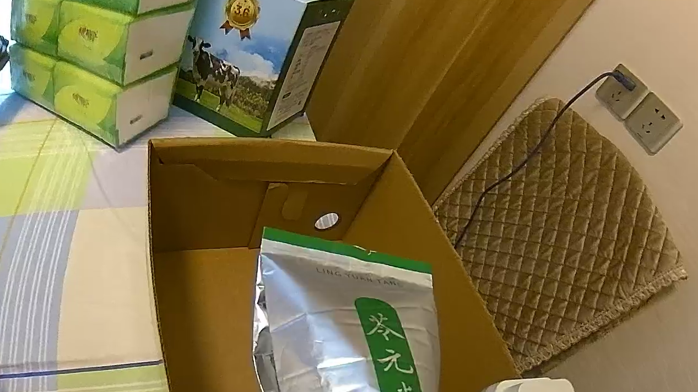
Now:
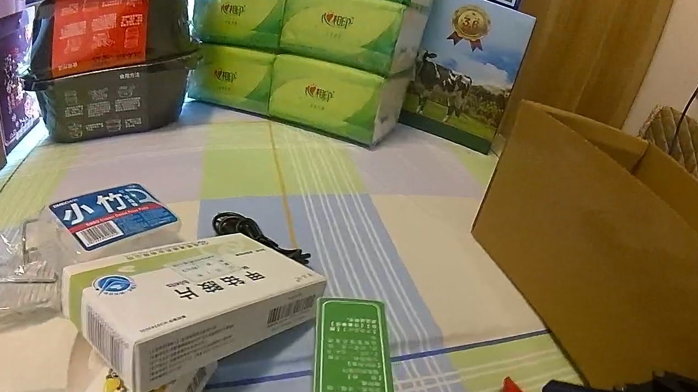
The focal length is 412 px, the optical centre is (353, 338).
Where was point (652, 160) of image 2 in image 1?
[393, 173]
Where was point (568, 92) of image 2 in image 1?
[427, 69]
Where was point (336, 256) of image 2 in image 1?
[17, 285]
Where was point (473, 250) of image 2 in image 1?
[138, 273]
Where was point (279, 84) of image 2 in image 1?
[58, 89]
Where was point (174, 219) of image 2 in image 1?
out of view
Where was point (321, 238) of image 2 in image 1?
[16, 265]
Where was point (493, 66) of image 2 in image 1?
[260, 57]
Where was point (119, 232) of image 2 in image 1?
out of view
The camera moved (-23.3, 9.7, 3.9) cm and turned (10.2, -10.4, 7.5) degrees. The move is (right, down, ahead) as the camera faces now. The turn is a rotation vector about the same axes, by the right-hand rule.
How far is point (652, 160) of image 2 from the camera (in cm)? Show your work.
Same point in image 1: (393, 173)
Lens distortion: too large to triangulate
Depth by eye ≈ 32.0 cm
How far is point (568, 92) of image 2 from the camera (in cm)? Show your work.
Same point in image 1: (427, 69)
Lens distortion: too large to triangulate
Depth by eye ≈ 62.0 cm
